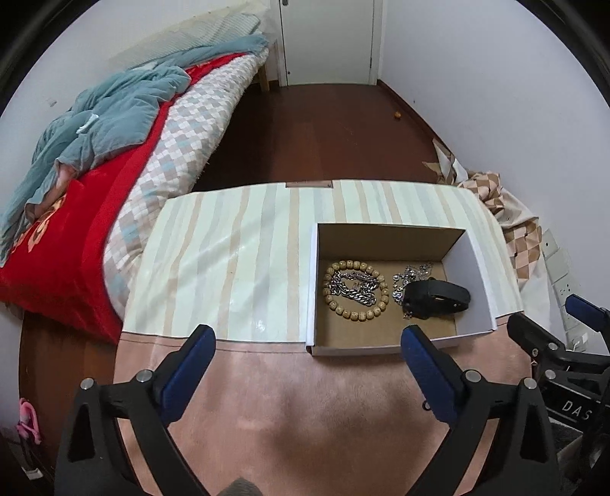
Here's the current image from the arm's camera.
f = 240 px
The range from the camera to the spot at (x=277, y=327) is 0.243 m.
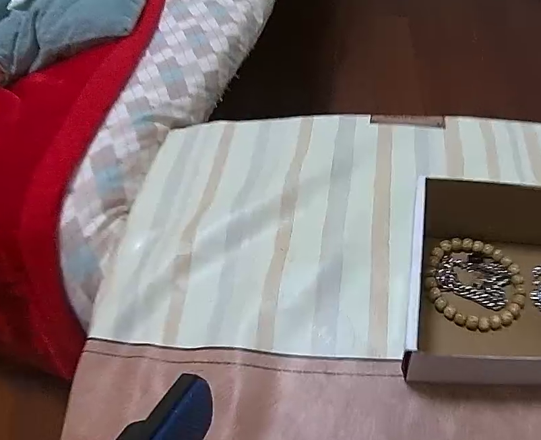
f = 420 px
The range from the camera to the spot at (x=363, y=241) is 0.311 m.
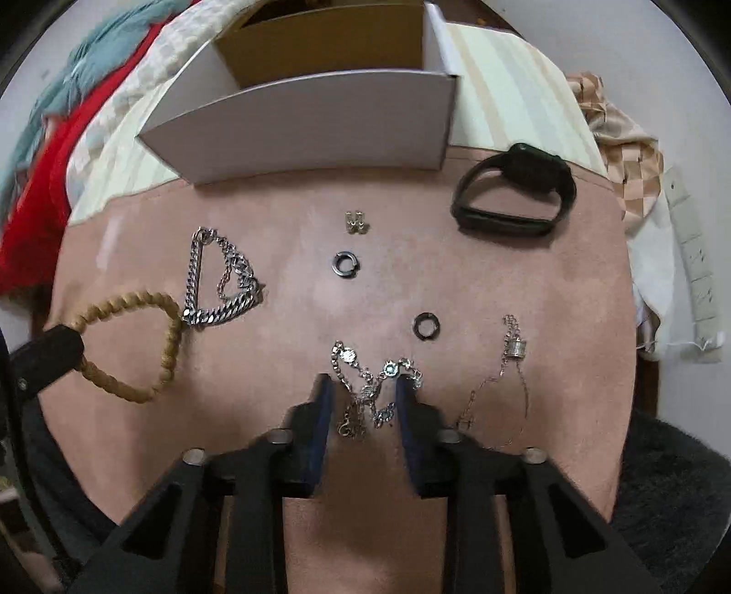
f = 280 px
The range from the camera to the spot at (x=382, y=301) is 0.137 m.
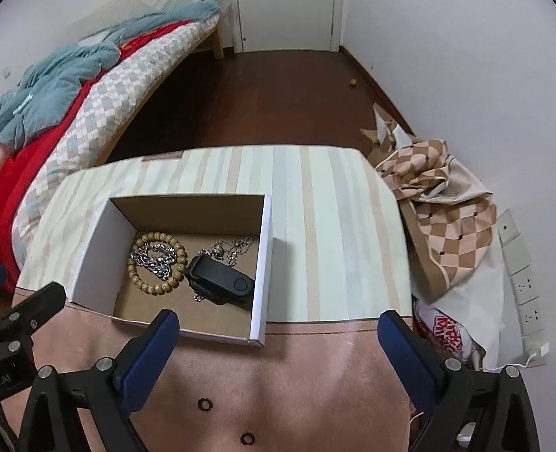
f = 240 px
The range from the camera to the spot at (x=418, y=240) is 0.501 m.
